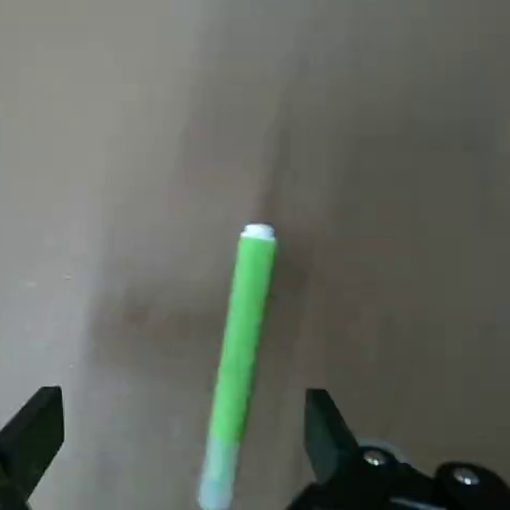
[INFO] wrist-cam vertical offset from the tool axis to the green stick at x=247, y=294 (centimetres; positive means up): 3.5
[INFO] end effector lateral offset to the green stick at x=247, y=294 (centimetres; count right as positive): 2.4
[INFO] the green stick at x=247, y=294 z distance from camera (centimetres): 16.7
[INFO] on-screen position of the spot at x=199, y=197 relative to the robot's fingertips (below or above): above
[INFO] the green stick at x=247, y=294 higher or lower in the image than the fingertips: higher
